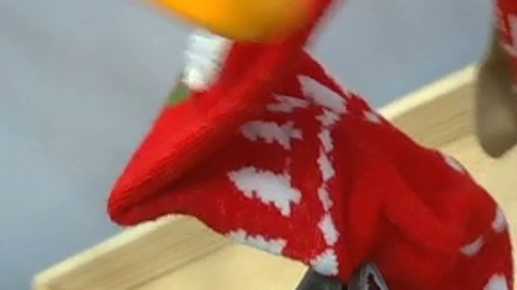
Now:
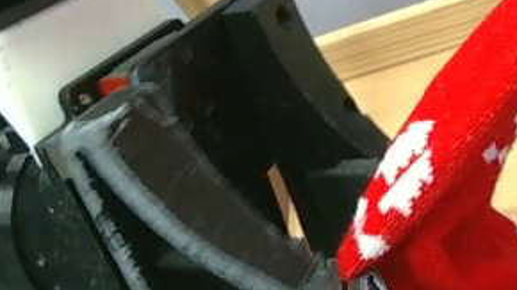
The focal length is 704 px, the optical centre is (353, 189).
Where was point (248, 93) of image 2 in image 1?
out of view
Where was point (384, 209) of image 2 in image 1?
moved
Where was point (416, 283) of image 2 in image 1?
moved
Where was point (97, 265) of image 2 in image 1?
out of view
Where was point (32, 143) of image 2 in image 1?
out of view
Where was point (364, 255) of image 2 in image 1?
moved
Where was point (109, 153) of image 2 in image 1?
out of view
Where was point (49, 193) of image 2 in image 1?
out of view
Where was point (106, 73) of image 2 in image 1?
out of view
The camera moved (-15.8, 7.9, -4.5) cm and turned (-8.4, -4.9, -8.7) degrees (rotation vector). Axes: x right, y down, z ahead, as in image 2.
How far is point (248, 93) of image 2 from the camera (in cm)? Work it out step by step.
In image 1: out of view, so can't triangulate
Estimated depth ~ 19.3 cm
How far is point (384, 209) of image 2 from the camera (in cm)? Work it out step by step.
In image 1: it moved, so can't triangulate
Estimated depth ~ 12.6 cm
